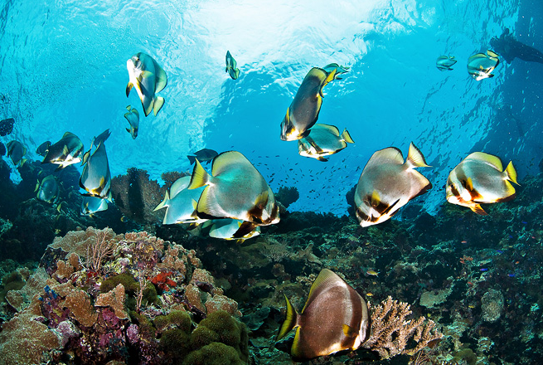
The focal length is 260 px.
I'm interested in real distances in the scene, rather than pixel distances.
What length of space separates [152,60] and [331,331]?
3.37 meters

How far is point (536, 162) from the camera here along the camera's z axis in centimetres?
2905

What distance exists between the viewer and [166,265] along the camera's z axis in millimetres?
4018

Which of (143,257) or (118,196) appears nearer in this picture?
(143,257)

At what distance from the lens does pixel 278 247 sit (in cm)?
770

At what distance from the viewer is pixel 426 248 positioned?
10022mm

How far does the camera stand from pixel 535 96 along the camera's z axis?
2377cm

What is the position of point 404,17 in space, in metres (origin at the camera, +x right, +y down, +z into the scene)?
(9.88, -12.23, 19.17)

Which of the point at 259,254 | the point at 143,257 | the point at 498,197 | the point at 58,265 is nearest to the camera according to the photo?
the point at 498,197

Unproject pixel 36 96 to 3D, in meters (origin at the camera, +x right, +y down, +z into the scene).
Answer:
(-22.79, -8.33, 26.13)

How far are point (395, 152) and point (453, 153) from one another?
1413 inches

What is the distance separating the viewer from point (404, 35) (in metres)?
20.2

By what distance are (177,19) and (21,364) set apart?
23223 millimetres

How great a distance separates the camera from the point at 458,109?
26.4m

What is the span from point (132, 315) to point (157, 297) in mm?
473

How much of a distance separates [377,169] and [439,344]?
5507 mm

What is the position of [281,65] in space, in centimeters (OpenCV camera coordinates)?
(86, -981, 2186)

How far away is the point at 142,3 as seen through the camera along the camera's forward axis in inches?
760

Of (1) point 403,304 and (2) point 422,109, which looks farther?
(2) point 422,109

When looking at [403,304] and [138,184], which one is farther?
[138,184]

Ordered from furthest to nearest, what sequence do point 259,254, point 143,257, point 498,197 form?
1. point 259,254
2. point 143,257
3. point 498,197

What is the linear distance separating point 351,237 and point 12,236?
12.8 metres

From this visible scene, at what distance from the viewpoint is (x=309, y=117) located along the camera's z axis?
2.70 meters
